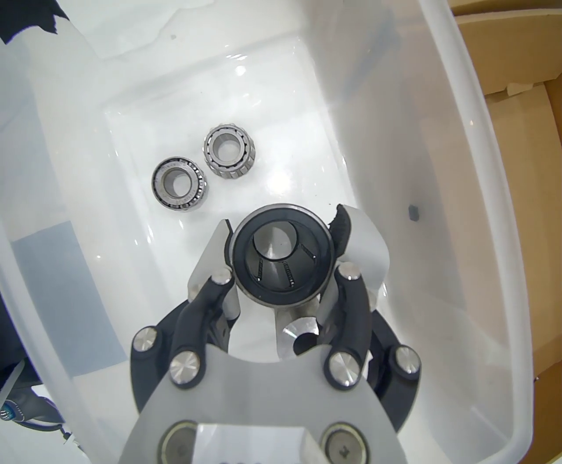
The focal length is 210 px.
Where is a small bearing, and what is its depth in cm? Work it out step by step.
Pixel: (229, 140)
Endpoints: (214, 128), (244, 174)
Size in the image = sqrt((244 - 214)**2 + (174 - 128)**2) = 55 px
Real size ~ 3.8 cm
Distance = focal length * real size / size in the image = 210 * 3.8 / 55 = 14.5 cm
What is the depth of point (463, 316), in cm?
10.0
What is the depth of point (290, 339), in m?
0.12
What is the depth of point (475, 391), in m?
0.10
